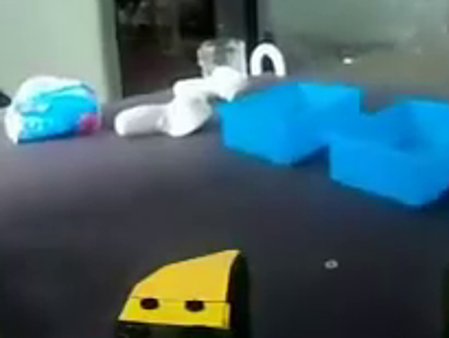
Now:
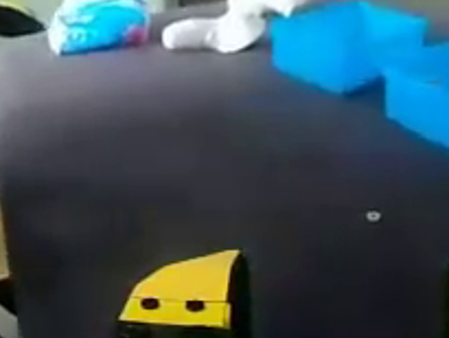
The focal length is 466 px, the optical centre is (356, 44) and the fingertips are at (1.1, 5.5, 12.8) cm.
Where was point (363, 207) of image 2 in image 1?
[321, 257]
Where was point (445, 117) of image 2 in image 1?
[388, 172]
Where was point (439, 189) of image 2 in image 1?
[389, 236]
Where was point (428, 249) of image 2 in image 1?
[385, 286]
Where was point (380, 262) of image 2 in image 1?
[344, 299]
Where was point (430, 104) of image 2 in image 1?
[373, 161]
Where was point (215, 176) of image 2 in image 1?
[179, 243]
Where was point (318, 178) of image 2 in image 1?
[276, 237]
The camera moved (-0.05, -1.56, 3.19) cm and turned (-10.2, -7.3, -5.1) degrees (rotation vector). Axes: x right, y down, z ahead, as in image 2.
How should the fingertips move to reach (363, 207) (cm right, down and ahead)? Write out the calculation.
Same point in image 1: (321, 257)
Lens distortion: too large to triangulate
Depth ≈ 31.1 cm
Right of the camera ≈ 0.5 cm
Down from the camera ≈ 11.4 cm
From the fingertips = (right, down, depth) - fingertips = (0.5, 11.4, 31.1) - (1.1, 5.5, 12.8) = (-0.6, 5.9, 18.3) cm
Between the fingers? no
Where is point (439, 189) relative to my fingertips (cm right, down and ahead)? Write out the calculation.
Same point in image 1: (389, 236)
Lens distortion: too large to triangulate
Depth ≈ 33.2 cm
Right of the camera ≈ 6.1 cm
Down from the camera ≈ 10.8 cm
From the fingertips = (right, down, depth) - fingertips = (6.1, 10.8, 33.2) - (1.1, 5.5, 12.8) = (5.0, 5.3, 20.4) cm
Between the fingers? no
